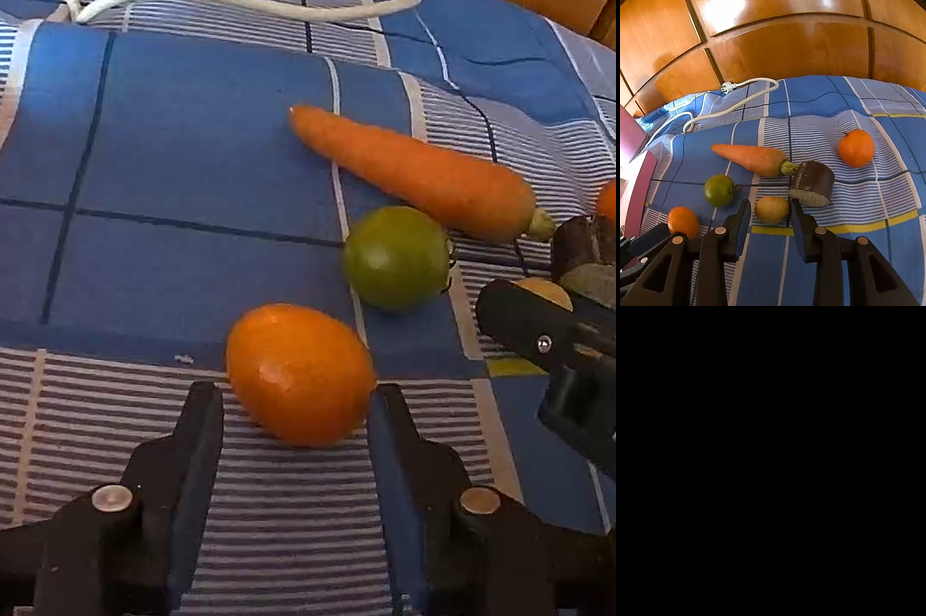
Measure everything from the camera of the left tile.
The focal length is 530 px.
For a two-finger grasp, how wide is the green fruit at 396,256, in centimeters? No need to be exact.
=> 3
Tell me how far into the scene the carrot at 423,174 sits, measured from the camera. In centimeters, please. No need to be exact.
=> 20
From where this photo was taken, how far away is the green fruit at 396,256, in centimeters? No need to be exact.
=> 16
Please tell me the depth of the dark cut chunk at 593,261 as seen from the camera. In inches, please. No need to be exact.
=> 7
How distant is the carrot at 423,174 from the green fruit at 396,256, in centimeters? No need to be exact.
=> 5
